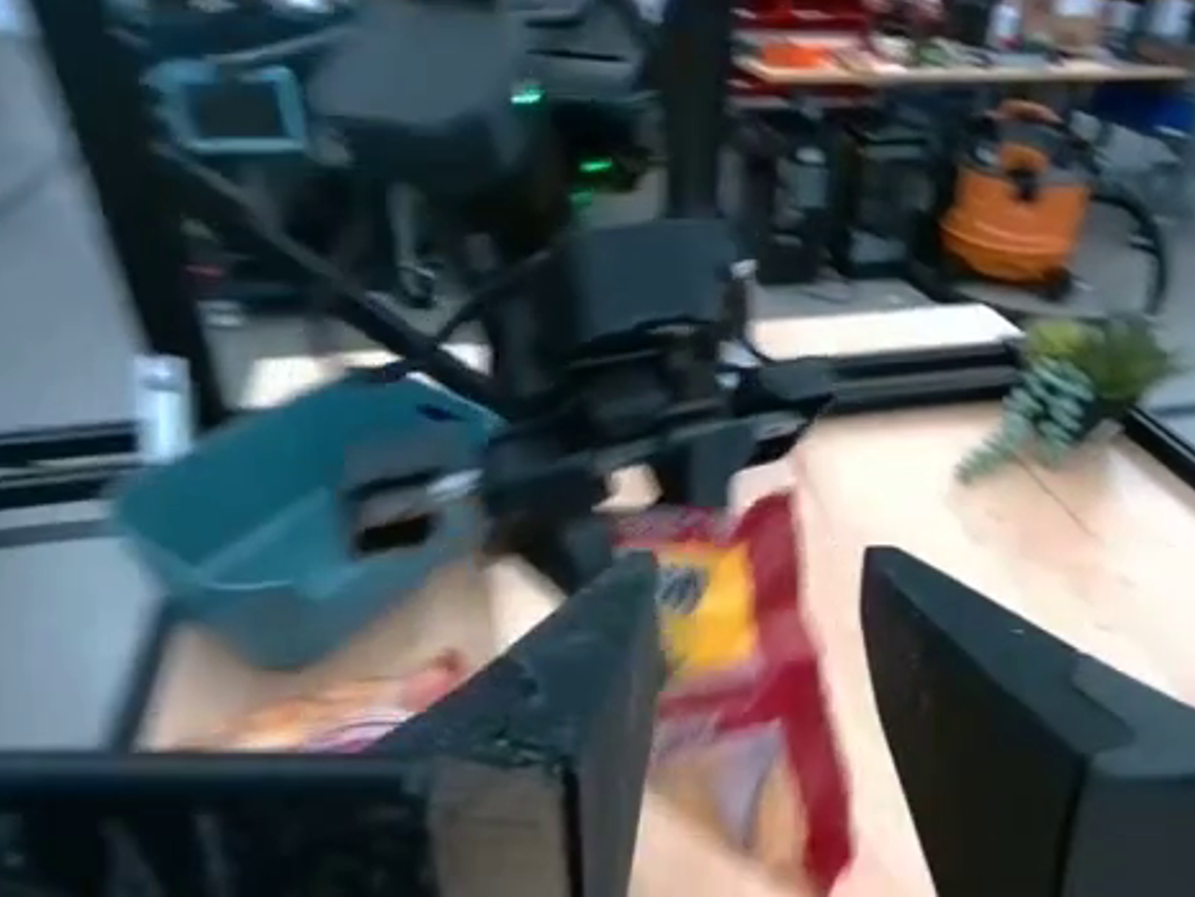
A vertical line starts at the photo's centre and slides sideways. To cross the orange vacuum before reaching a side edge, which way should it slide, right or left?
right
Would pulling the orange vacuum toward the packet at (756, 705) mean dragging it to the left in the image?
yes
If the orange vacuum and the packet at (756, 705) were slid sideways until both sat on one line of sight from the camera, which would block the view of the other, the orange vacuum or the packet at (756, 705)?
the packet
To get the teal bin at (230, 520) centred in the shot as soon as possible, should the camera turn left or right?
left
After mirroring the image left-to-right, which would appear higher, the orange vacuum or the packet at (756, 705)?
the orange vacuum
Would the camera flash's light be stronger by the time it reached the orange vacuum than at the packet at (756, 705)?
no
